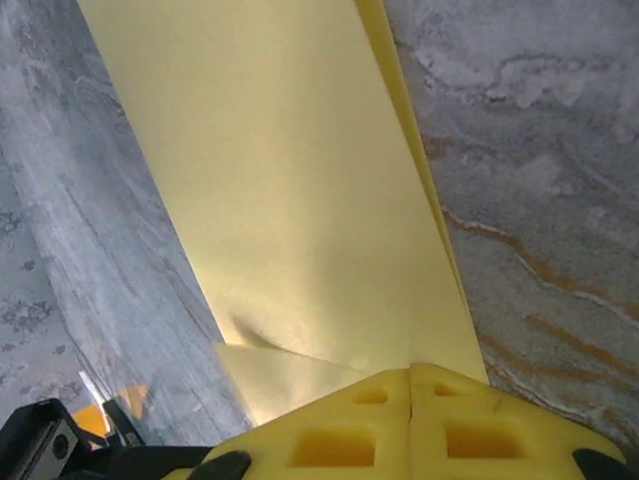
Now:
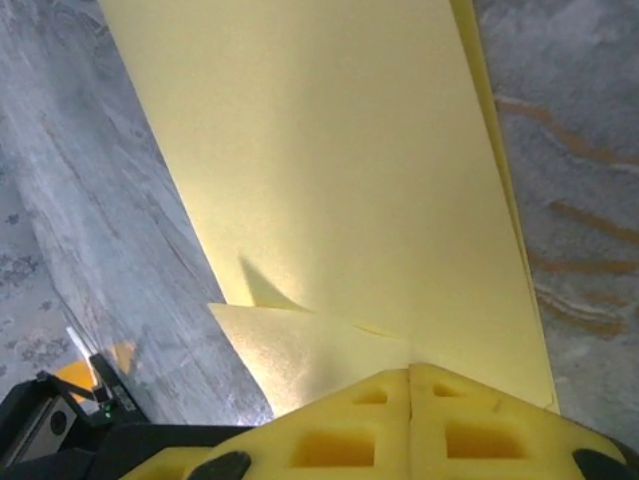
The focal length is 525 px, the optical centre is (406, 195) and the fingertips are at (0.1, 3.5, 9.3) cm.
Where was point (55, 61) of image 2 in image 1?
[77, 129]
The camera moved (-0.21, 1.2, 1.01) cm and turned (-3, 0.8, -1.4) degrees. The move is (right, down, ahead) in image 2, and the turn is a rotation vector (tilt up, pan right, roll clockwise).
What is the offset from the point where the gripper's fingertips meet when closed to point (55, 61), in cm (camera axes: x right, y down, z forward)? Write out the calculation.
Match in image 1: (77, 129)
Lens distortion: small
Corrected for the turn = (77, 129) rotated by (3, -0.8, 1.4) degrees = (66, 92)
Shift in y = 92 − 61 = 31 px
Pixels from centre = 92 − 195 = -103 px
Depth = (focal length × move down − pixels from centre × move ahead) / shift = (525 × 1.2 − (-103) × 1.01) / 31 = (630 − (-104.03)) / 31 = 734.03 / 31 = 23.7 cm
Right of the camera ≈ -16.1 cm
Down from the camera ≈ -6.1 cm
From the fingertips = (right, down, depth) − fingertips = (-16.1, -6.1, 23.7) − (0.1, 3.5, 9.3) = (-16.2, -9.6, 14.4) cm
Would closing now pinch that exact spot? no
